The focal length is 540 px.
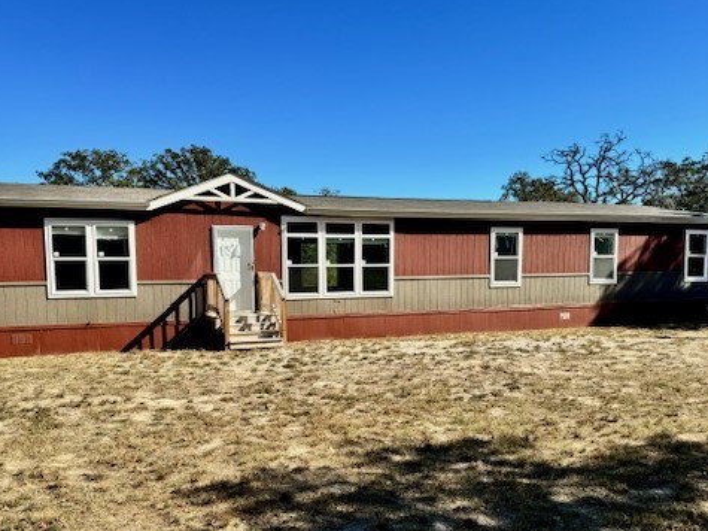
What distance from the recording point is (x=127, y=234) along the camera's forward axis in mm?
10244

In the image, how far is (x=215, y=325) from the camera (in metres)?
10.5

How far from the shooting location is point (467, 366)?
841 centimetres

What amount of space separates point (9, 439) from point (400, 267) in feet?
26.7

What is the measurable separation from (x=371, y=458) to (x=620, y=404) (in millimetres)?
3213

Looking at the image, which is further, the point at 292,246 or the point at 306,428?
the point at 292,246

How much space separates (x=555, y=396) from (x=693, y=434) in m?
1.72

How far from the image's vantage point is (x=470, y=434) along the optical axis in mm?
5038

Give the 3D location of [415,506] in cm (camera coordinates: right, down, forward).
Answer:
(40, 159, 354)

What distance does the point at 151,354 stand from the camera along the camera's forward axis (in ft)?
32.1

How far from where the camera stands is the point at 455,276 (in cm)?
1234

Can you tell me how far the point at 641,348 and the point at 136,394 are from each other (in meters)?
8.56

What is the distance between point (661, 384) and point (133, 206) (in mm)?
9049

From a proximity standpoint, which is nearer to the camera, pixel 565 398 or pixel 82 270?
pixel 565 398

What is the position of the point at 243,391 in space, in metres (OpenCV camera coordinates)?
(-1.41, 1.61, 6.92)

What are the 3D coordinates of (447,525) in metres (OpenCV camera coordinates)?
(0.57, 1.58, 3.25)

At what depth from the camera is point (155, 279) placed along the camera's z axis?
1037cm

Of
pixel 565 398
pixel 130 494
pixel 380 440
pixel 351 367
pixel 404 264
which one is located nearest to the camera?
pixel 130 494

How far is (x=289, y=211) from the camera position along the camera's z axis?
36.8ft

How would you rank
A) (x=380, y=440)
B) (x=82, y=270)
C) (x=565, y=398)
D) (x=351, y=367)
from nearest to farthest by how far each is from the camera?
(x=380, y=440) < (x=565, y=398) < (x=351, y=367) < (x=82, y=270)

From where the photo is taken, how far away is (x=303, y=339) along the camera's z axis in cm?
1128

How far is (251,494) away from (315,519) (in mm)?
624

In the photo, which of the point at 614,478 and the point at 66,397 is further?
the point at 66,397
